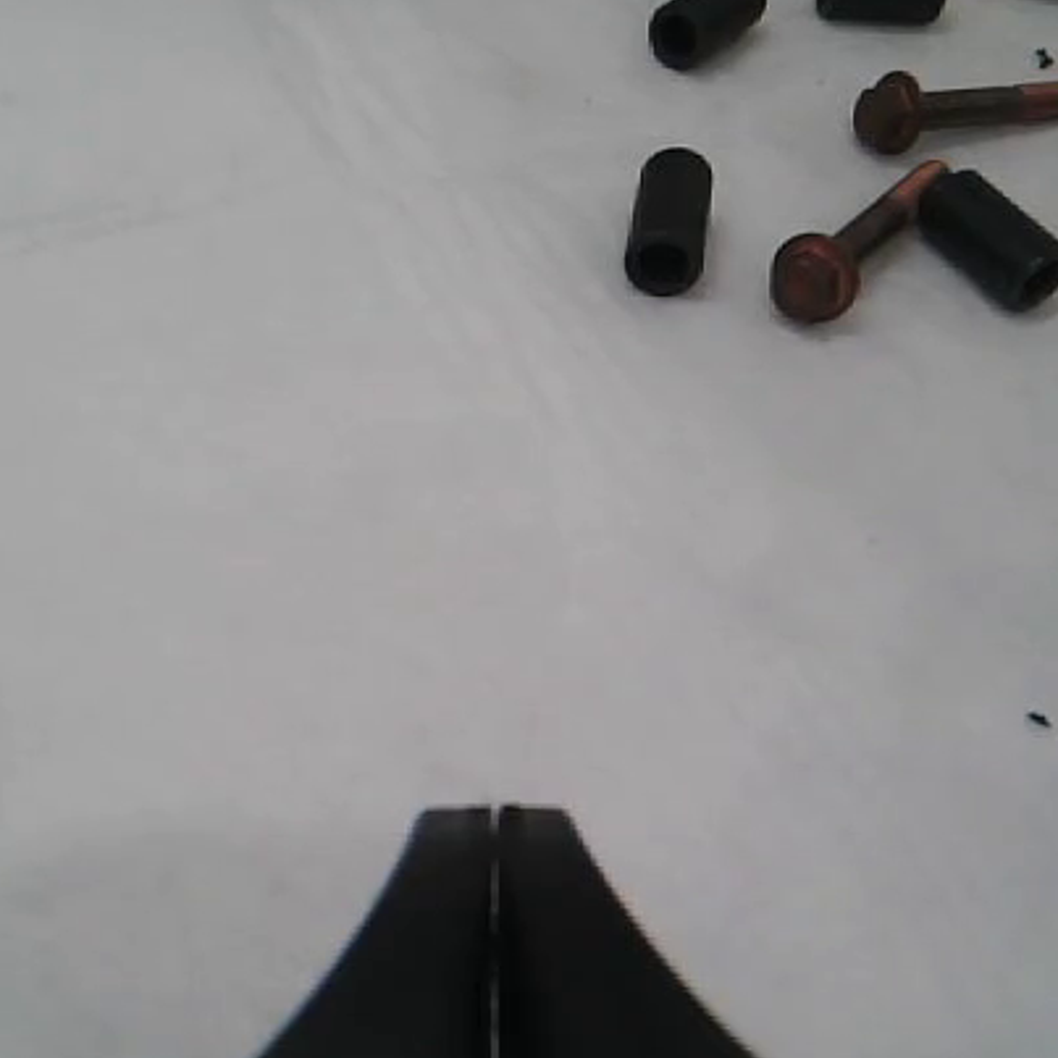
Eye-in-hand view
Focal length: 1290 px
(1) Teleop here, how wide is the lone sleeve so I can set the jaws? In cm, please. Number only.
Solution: 1.7
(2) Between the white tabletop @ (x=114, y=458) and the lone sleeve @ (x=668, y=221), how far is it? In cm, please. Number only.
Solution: 13.0
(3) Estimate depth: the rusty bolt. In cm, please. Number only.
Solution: 29.9
